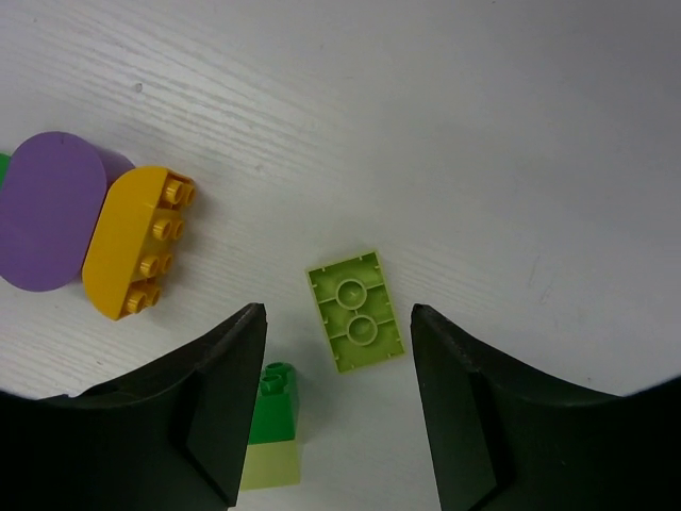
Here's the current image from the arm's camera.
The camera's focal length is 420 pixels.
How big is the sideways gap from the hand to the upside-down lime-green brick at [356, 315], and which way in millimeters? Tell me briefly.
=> 8 millimetres to the right, more or less.
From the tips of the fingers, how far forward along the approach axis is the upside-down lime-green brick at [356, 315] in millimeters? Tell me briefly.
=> The upside-down lime-green brick at [356, 315]: 14 millimetres.
